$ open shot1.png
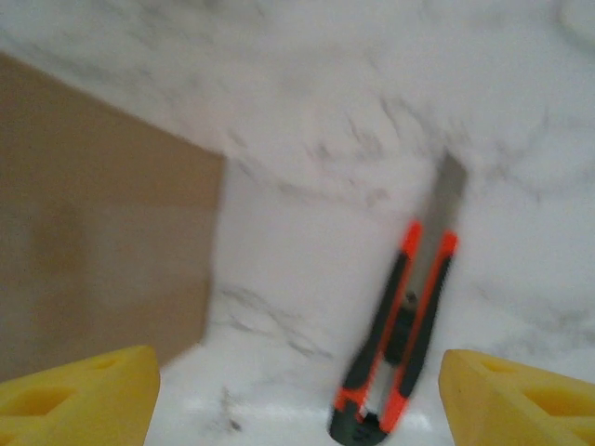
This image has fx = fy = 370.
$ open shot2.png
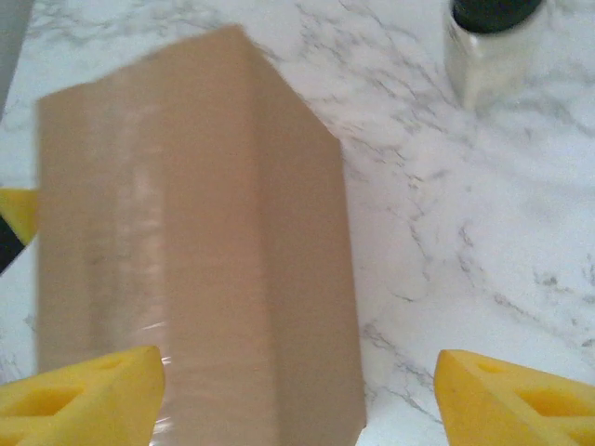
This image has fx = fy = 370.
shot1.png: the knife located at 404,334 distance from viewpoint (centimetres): 21.2
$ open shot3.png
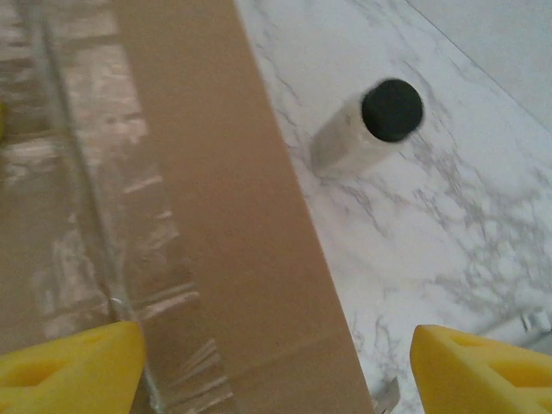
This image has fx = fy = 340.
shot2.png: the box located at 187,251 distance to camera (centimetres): 15.5
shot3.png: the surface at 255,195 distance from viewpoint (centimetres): 12.1
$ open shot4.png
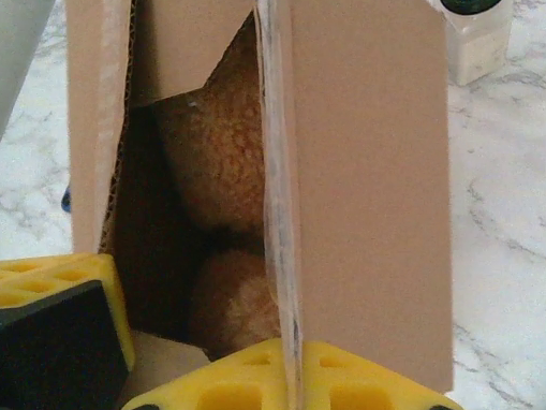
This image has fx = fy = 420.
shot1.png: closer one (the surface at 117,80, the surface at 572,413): surface at 572,413
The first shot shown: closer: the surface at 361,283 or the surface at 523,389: surface at 523,389
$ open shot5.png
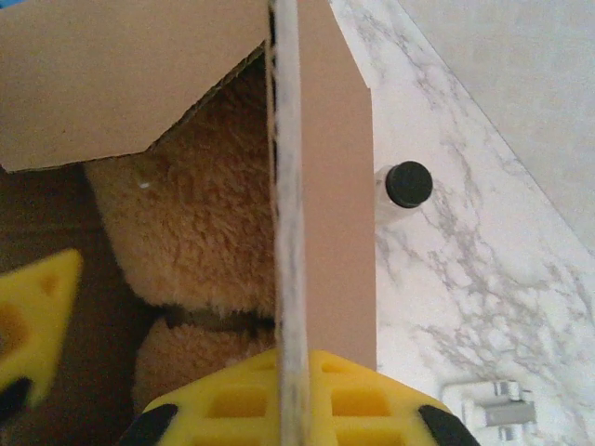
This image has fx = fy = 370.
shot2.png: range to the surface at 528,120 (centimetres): 25.9
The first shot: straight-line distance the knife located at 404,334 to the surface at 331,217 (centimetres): 8.3
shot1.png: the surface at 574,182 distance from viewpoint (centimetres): 20.7
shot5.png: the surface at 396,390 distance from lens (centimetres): 6.9
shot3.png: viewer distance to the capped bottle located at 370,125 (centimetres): 23.0
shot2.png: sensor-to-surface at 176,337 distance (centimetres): 15.4
